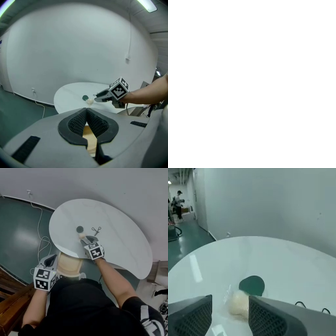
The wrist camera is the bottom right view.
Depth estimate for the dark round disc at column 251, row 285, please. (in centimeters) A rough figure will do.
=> Approx. 22 cm
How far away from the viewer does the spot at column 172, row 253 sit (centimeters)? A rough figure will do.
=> Approx. 150 cm
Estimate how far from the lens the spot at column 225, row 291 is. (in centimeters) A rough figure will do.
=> Approx. 21 cm
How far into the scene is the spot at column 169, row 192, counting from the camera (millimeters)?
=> Approx. 2804 mm
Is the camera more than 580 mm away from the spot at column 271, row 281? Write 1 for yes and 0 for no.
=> 0
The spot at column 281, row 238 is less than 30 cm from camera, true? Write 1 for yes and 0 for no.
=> 0
